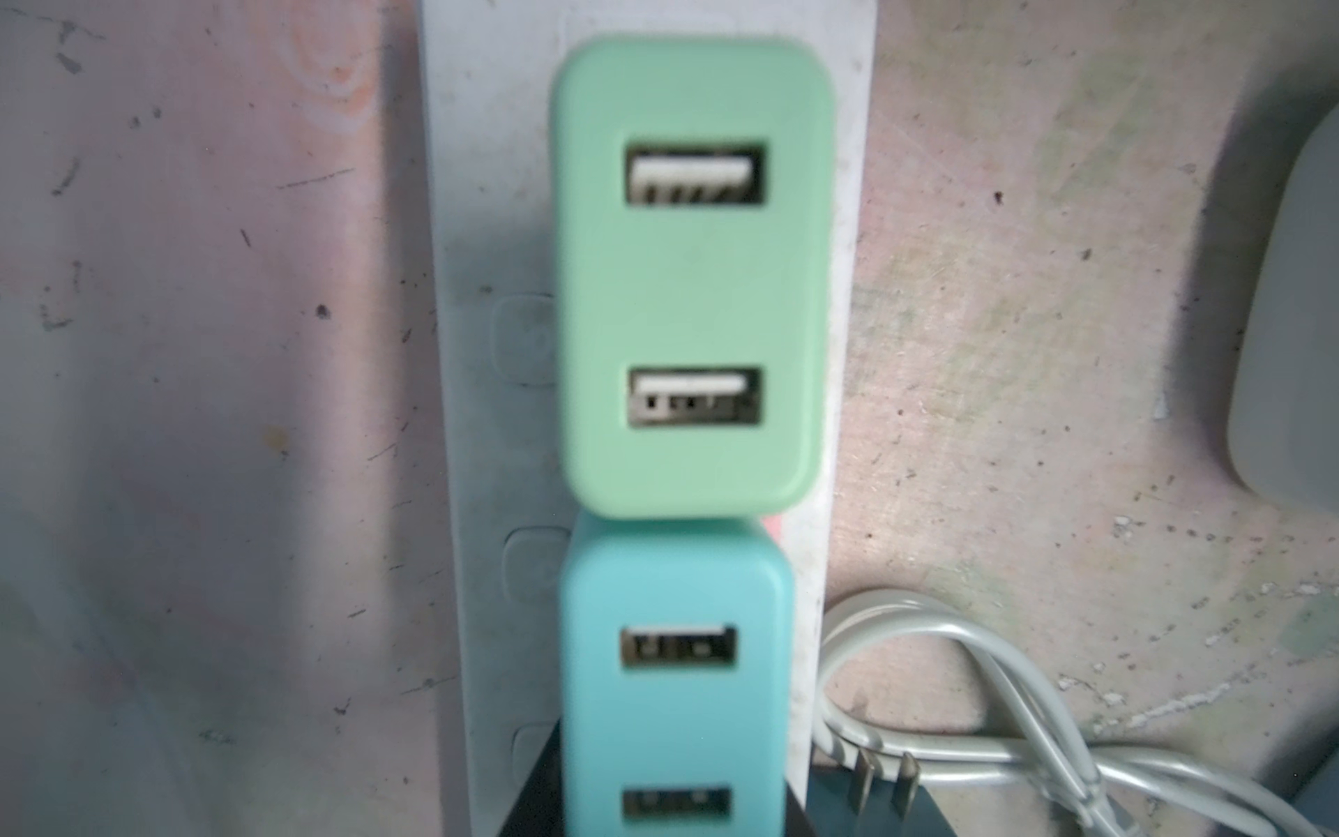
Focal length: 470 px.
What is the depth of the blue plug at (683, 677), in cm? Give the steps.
Real size ≈ 2.5 cm
Edge pixels: (561, 676), (789, 679)
Size in pixels = √((789 − 561)² + (679 − 676)²) = 228 px
Depth = focal length × real size ÷ size in pixels = 470 × 2.5 ÷ 228 = 5.2 cm
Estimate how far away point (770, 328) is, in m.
0.04
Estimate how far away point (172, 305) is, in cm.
11.3
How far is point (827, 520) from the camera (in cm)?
9.7
